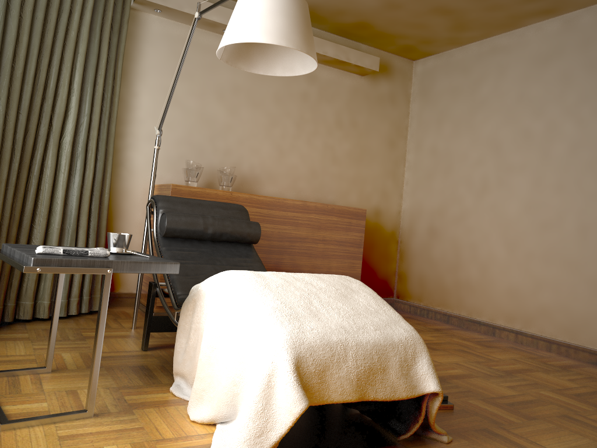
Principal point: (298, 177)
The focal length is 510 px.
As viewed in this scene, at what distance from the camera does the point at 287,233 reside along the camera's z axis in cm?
391

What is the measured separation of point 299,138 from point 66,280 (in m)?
2.21

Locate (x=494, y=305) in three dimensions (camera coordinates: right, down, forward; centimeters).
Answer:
(154, 101, 405)

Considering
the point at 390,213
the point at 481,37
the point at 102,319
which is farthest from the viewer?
the point at 390,213

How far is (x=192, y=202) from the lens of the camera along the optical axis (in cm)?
297

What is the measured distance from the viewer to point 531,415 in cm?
219

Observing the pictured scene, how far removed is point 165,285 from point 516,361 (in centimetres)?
219

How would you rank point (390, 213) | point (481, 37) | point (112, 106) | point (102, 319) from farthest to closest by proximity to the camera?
point (390, 213), point (481, 37), point (112, 106), point (102, 319)

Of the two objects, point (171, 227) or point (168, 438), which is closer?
point (168, 438)

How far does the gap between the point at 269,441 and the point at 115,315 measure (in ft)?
7.40

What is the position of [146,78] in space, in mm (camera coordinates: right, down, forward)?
(-1132, -739, 3839)

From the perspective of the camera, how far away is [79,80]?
3133mm

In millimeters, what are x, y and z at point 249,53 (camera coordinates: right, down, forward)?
(-232, -590, 2459)

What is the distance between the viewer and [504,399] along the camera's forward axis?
2.38 metres

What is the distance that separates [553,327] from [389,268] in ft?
5.44

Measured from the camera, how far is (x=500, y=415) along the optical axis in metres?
2.16

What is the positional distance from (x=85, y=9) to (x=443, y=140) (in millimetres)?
3158

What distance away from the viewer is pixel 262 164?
4.31 m

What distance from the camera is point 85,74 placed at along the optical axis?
322 cm

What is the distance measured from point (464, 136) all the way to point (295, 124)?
1498 mm

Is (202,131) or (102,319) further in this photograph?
(202,131)

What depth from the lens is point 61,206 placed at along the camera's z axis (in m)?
3.06

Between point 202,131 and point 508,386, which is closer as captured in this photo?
point 508,386
